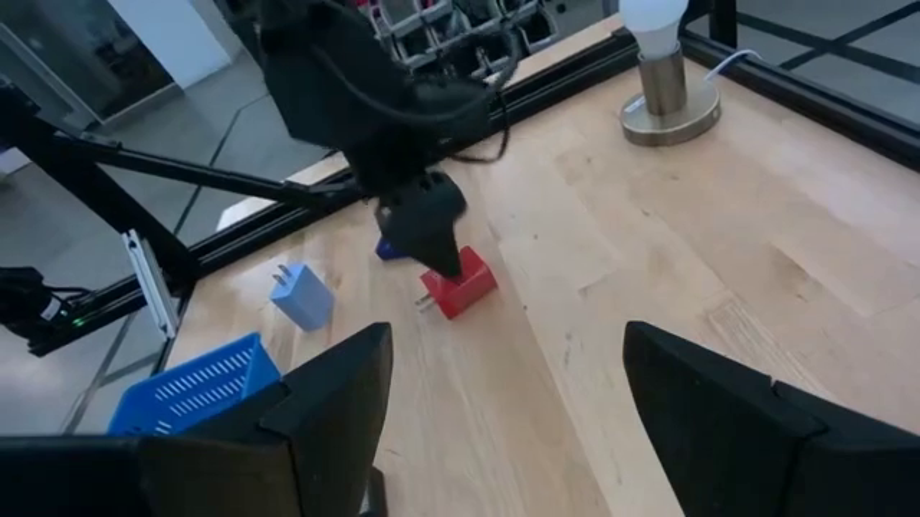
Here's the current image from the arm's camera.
Width of the small blue block at <302, 295> please. Tell me briefly.
Best guess: 4.8cm.
Quick one: depth of the red block at <454, 293>? Tell me briefly.
I'd say 40.9cm.
Let me know the depth of the small blue block at <302, 295>. Tell me briefly.
The depth is 46.9cm.
